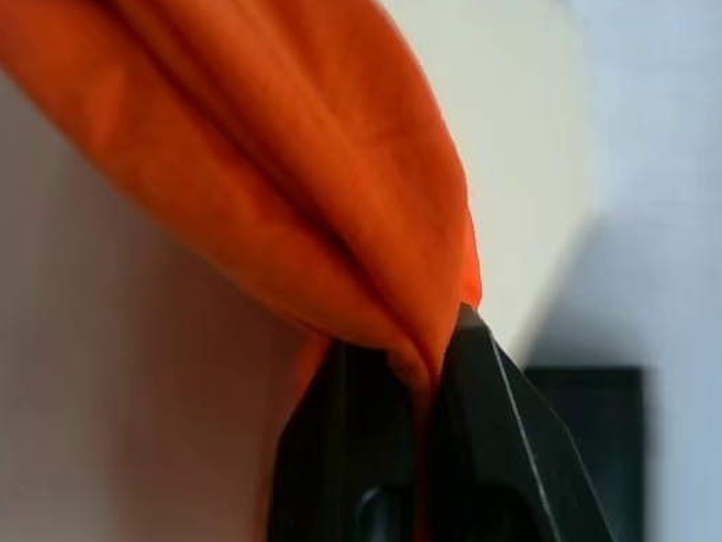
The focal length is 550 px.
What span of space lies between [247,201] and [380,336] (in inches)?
0.85

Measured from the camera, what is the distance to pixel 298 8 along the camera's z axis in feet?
0.219

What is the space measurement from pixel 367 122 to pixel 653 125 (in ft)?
2.814

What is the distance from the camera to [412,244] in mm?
64

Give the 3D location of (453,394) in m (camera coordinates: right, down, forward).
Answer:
(0.010, 0.014, 0.061)

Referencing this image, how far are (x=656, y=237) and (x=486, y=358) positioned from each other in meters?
0.854

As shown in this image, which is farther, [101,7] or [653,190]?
[653,190]

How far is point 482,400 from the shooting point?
60mm

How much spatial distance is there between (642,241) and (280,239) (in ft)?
2.827

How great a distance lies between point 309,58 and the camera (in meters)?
0.066

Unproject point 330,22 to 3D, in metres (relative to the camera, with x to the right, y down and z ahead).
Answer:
(-0.004, -0.032, 0.070)

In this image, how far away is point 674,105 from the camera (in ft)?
2.543

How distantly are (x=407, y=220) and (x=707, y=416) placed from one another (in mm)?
955

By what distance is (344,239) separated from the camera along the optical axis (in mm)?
62

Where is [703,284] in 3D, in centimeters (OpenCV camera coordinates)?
(51.0, 2.0, 78.8)

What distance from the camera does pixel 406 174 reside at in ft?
0.224

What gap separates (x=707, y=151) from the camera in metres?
0.770

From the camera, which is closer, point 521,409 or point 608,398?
point 521,409

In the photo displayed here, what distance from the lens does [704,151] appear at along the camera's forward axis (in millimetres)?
771

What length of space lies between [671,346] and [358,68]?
2.959 feet

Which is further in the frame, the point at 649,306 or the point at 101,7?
the point at 649,306
